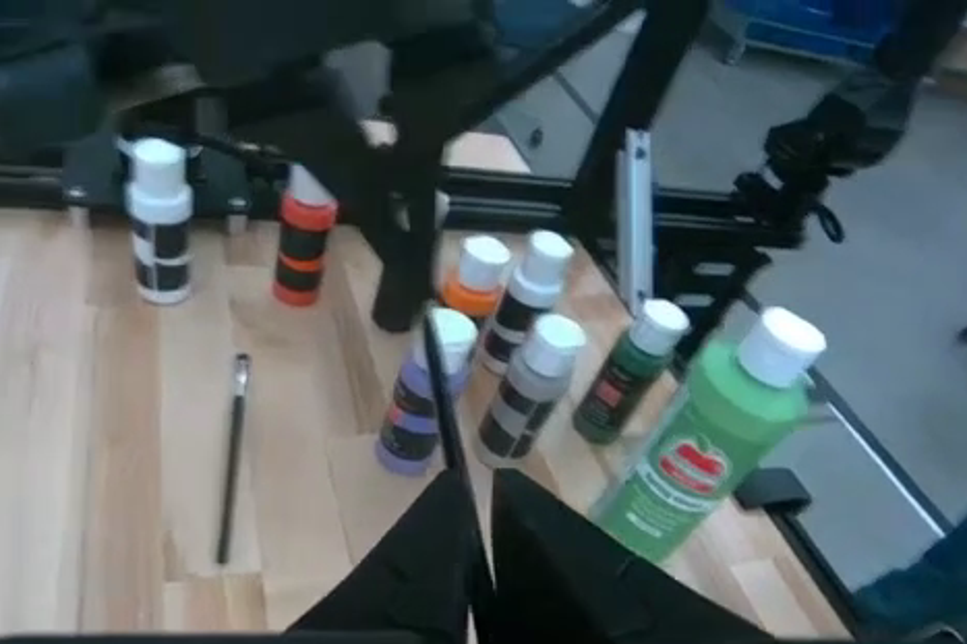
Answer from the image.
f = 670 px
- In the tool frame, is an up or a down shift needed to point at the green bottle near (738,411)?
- Down
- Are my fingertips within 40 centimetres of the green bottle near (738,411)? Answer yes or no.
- Yes
